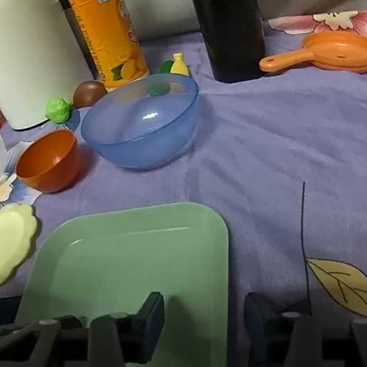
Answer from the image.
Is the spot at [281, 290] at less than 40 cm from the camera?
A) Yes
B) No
A
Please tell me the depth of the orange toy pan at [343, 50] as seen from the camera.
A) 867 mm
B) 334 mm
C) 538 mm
B
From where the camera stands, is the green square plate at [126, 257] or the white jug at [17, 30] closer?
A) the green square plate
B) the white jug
A
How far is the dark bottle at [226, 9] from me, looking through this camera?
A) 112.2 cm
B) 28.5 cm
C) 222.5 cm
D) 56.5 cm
B
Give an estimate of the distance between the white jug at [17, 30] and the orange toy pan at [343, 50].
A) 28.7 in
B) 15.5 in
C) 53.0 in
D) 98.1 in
B
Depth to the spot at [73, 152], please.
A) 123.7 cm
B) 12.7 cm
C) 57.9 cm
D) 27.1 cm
D
